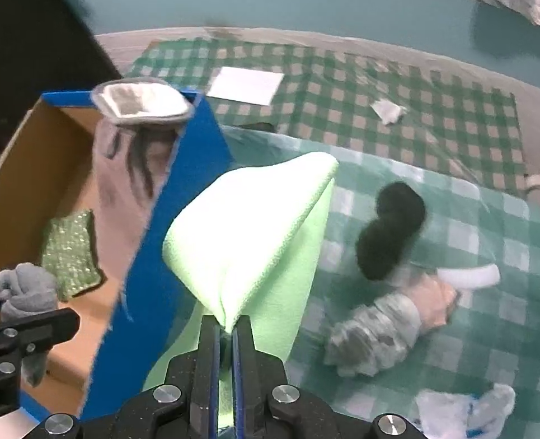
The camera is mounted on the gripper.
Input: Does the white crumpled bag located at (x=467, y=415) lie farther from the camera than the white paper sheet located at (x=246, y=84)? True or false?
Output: false
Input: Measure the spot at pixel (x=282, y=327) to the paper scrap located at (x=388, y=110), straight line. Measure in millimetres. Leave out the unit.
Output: 752
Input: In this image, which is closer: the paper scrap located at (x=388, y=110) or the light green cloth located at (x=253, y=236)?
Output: light green cloth
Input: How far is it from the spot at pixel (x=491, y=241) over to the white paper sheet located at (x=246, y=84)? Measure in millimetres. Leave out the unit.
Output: 753
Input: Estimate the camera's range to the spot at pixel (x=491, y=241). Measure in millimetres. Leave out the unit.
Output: 304
